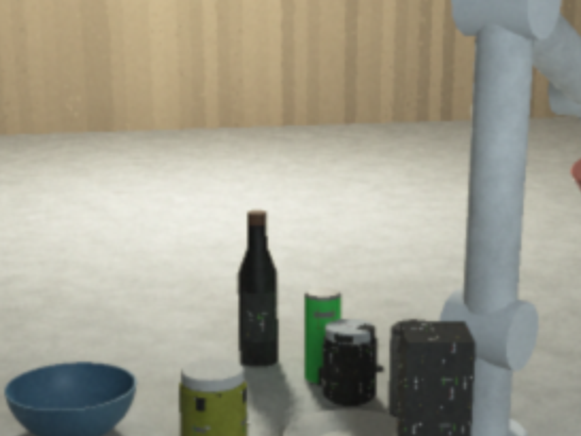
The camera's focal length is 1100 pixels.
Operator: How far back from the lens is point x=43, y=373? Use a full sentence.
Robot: The scene depth at point x=43, y=373 is 1.5 m.
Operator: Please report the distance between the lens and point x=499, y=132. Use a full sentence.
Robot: Along the camera's viewing axis, point x=499, y=132 is 1.2 m out.
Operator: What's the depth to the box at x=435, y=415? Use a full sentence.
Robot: Measured from the camera, the box at x=435, y=415 is 1.2 m away.
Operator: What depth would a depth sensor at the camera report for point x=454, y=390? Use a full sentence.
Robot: Along the camera's viewing axis, point x=454, y=390 is 1.2 m out.
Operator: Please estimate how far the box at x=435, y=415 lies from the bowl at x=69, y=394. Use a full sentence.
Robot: distance from the box at x=435, y=415 to the bowl at x=69, y=394 is roughly 0.5 m
